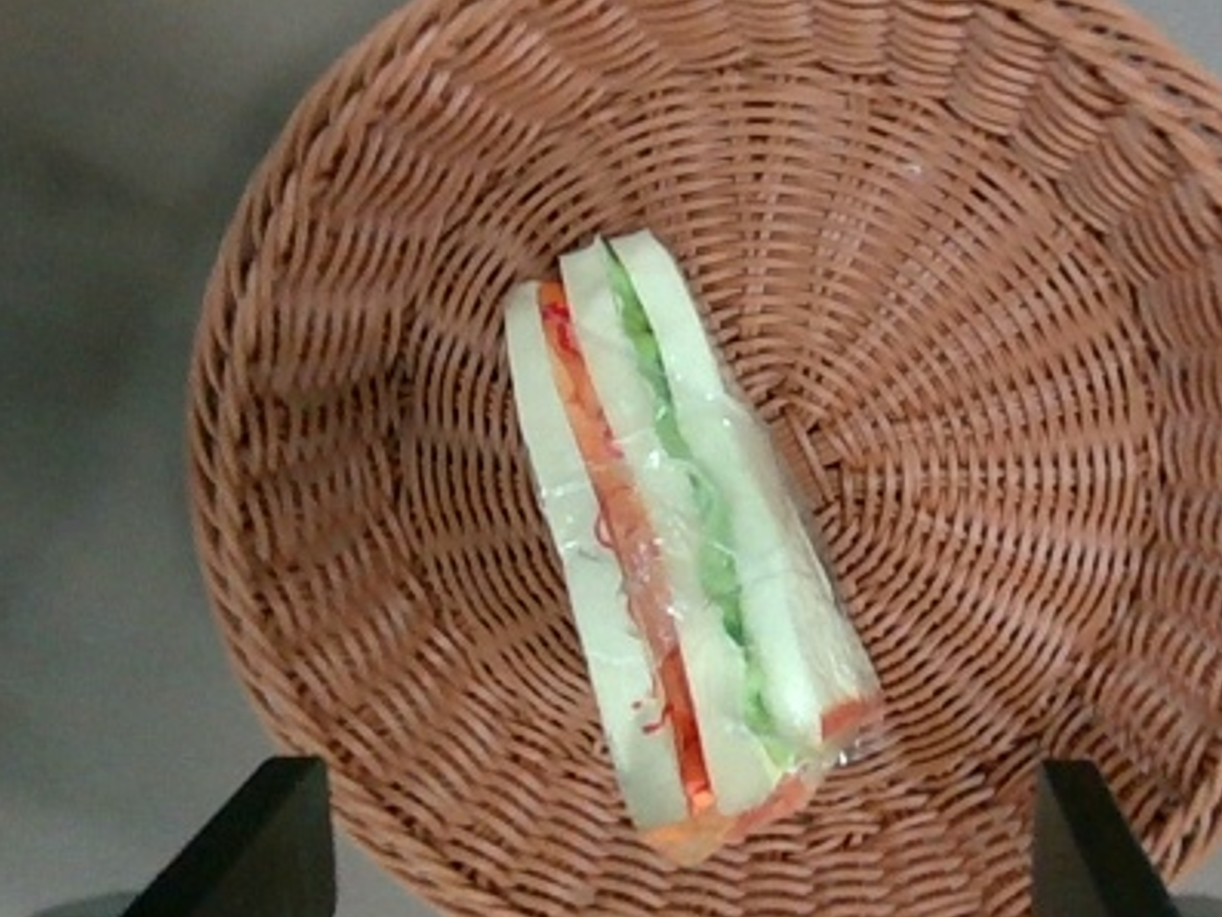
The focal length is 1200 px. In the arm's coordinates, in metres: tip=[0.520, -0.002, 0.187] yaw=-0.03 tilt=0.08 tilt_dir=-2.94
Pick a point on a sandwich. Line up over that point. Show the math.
Sandwich: at (727, 663)
Spot straight below the gripper: (755, 563)
Offset right in the picture: about -0.004 m
Offset up in the picture: about -0.015 m
Picture right, in the arm's axes = (cos(yaw), sin(yaw)) = (cos(-0.03), sin(-0.03)) = (1.000, -0.030)
Picture up, in the arm's axes = (-sin(yaw), cos(yaw)) = (0.030, 1.000)
Move = offset right * picture right + offset up * picture up = -0.004 * (1.000, -0.030) + (-0.015) * (0.030, 1.000) = (-0.004, -0.015) m
Goal = tip + move = (0.520, -0.002) + (-0.004, -0.015) = (0.516, -0.017) m
Distance to move = sqrt((-0.004)^2 + (-0.015)^2) = 0.016 m
Lined up before the move (within 0.02 m)? 0.016 < 0.02, so yes
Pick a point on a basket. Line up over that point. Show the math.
Basket: at (1001, 256)
Spot straight below the gripper: (755, 563)
Offset right in the picture: about 0.059 m
Offset up in the picture: about 0.059 m
Picture right, in the arm's axes = (cos(yaw), sin(yaw)) = (cos(-0.03), sin(-0.03)) = (1.000, -0.030)
Picture up, in the arm's axes = (-sin(yaw), cos(yaw)) = (0.030, 1.000)
Move = offset right * picture right + offset up * picture up = 0.059 * (1.000, -0.030) + 0.059 * (0.030, 1.000) = (0.061, 0.057) m
Goal = tip + move = (0.520, -0.002) + (0.061, 0.057) = (0.581, 0.055) m
Distance to move = sqrt(0.061^2 + 0.057^2) = 0.083 m
Lined up before the move (within 0.02 m)? 0.083 >= 0.02, so no
